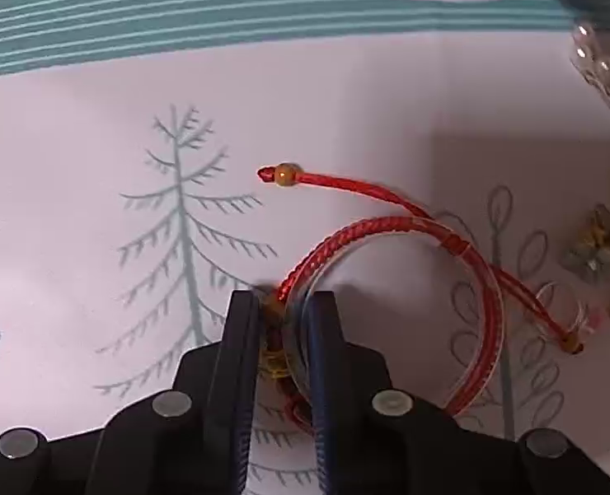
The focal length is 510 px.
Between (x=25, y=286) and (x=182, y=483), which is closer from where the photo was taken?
(x=182, y=483)

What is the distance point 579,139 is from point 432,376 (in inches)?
3.40

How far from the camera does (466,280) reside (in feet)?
0.453

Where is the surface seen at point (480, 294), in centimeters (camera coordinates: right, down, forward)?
(5.0, 1.4, 13.8)

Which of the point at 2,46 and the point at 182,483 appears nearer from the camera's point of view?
the point at 182,483

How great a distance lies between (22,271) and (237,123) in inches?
2.96

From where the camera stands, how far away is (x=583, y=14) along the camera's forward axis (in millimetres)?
144

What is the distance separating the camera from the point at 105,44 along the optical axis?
0.131 metres

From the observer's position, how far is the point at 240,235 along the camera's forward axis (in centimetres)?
13.4

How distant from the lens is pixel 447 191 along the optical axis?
0.453 feet

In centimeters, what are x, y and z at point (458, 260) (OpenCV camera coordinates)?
(4.3, 0.4, 13.8)

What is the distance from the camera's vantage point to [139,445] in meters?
0.072

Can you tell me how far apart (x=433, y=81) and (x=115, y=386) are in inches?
4.93

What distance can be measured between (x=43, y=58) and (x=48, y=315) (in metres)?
0.076

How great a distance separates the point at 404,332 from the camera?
0.448 ft

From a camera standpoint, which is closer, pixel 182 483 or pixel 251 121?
pixel 182 483

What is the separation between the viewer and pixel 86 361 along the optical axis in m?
0.130
